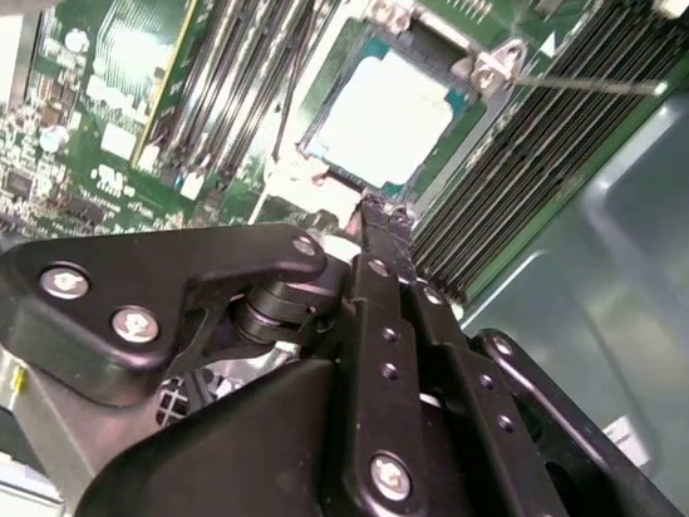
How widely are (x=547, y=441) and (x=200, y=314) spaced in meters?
0.076

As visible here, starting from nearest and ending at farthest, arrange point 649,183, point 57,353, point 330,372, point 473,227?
point 57,353, point 330,372, point 649,183, point 473,227

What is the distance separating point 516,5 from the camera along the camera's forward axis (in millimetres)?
183

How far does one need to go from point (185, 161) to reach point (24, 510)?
0.627 ft

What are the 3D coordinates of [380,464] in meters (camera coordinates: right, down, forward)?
(0.005, 0.026, 0.063)

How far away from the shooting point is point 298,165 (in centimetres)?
21.5

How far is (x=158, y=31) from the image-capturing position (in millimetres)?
192

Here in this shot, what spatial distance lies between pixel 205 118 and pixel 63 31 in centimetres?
6.2

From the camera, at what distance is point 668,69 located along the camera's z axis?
7.53 inches

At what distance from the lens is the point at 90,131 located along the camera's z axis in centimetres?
21.5

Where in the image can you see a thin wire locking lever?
(587, 85)

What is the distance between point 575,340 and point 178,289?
0.157 m

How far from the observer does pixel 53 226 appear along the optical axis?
0.243 m

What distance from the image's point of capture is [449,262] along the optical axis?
0.796 ft

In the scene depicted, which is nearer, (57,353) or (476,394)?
(57,353)

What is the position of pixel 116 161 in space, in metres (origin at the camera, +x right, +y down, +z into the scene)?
(-0.103, -0.044, 0.222)

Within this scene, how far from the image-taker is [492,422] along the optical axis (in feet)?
0.269

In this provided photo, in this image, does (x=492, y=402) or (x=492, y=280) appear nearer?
(x=492, y=402)
